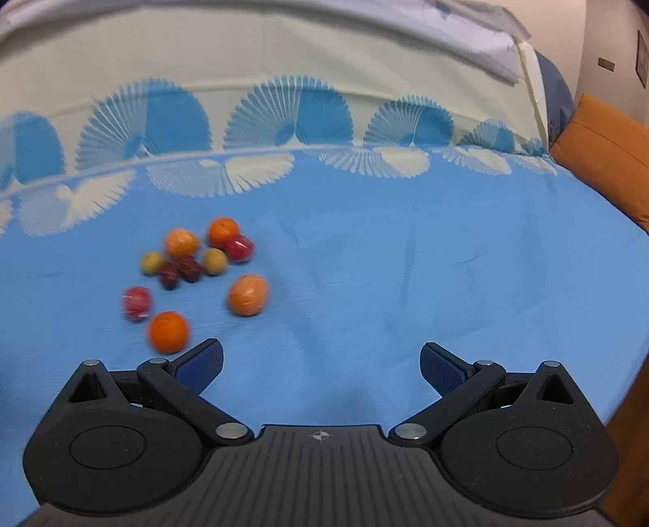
- Which is farther out, the blue cloth near <406, 264> or the wrapped red apple near <137, 303>? Reply in plain English.
- The blue cloth is further.
- Let me check the distance from point <84, 354> to the pale orange fruit near <248, 295>. No need to be exact. Reply in plain English.
- The distance is about 17 centimetres.
- Give me the range from the camera to the pale orange fruit near <248, 295>. No need to be exact. Reply in plain English.
- I'd estimate 26 centimetres.
